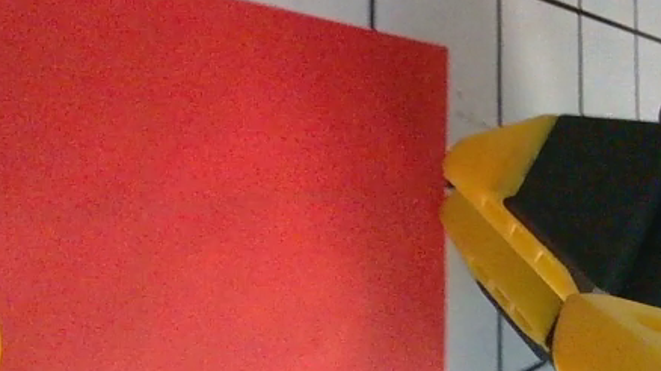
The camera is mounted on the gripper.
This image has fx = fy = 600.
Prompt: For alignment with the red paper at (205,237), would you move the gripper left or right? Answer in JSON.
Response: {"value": "left"}

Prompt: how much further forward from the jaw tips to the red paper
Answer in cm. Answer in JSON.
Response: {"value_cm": 7.5}

